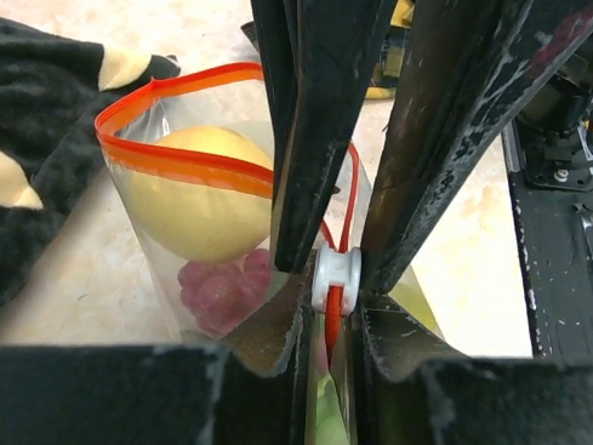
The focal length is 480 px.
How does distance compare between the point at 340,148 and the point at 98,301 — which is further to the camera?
the point at 98,301

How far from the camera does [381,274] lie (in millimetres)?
101

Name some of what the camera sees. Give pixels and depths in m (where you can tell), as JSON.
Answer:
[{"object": "yellow pear", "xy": [198, 204]}, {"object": "zipper", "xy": [186, 157]}, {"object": "white slider", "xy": [335, 277], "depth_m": 0.098}]

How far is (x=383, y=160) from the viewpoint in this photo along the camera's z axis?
0.344 feet

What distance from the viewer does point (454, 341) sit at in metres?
0.37

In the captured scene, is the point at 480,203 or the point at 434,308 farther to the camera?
the point at 480,203

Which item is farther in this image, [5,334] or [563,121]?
[563,121]

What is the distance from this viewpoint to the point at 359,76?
0.07m

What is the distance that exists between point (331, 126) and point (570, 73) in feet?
1.44

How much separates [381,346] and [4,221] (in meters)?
0.33

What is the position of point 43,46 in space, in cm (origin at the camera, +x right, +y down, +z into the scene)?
(-19.4, -13.5, 36.9)

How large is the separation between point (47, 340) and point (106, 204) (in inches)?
4.96

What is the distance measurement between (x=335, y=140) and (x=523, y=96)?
31 mm

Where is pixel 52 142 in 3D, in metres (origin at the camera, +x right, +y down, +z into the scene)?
(-0.185, -0.061, 0.371)

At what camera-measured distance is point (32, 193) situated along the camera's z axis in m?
0.35

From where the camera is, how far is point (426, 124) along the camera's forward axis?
8.3 centimetres

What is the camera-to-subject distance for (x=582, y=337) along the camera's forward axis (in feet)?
1.22

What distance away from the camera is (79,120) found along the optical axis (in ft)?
1.29
